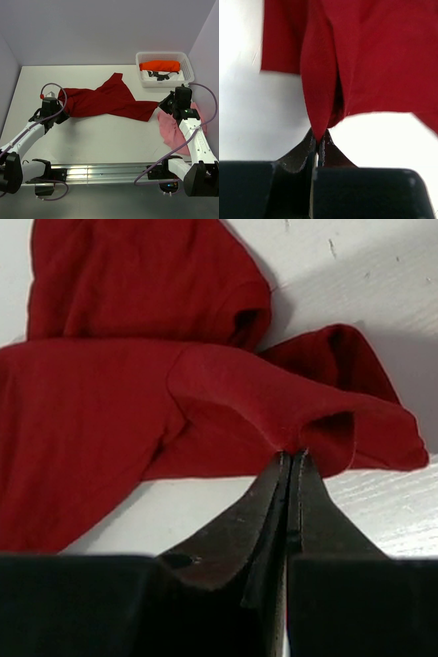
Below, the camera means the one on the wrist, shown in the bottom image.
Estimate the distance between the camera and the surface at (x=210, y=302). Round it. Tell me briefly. That's 0.36 m.
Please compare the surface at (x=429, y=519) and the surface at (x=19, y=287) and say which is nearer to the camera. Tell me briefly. Going with the surface at (x=429, y=519).
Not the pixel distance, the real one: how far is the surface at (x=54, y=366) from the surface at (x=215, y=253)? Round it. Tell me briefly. approx 0.20 m
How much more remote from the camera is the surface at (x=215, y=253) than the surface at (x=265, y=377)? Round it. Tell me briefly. 0.13 m farther.
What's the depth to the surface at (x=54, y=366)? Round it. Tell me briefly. Its depth is about 0.48 m.
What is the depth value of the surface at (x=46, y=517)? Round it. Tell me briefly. Roughly 0.52 m from the viewpoint.
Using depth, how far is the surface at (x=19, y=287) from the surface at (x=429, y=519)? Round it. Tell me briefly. It comes to 0.44 m.
